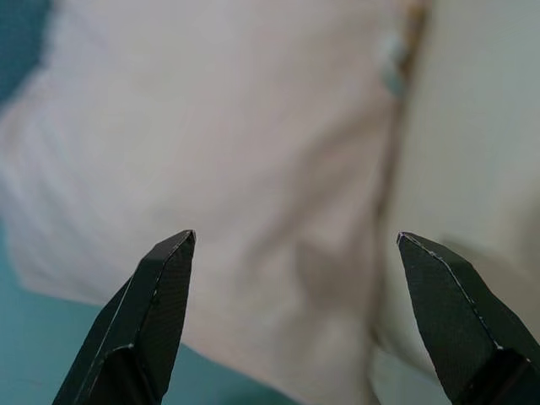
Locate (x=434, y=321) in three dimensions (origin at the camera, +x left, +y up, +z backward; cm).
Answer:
(-4.3, -3.2, -8.9)

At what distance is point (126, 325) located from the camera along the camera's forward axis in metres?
0.070

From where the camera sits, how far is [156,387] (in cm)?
7.6

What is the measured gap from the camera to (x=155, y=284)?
7.8 cm

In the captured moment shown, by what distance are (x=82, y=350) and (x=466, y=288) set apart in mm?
84

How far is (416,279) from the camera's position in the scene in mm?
102

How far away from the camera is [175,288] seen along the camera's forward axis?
9.0 centimetres

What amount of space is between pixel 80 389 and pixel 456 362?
0.080m

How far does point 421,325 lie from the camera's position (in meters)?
0.096

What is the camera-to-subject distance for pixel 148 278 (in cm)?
8.1

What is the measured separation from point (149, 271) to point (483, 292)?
0.256ft

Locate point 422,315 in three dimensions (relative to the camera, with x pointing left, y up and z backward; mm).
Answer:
(-43, -33, -96)

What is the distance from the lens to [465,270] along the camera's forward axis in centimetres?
8.4

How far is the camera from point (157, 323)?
76 millimetres

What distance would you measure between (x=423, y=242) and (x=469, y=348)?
0.111ft

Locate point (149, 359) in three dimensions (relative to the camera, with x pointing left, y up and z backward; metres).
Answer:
(0.026, -0.034, -0.072)

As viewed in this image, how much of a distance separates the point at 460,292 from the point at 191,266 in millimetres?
74
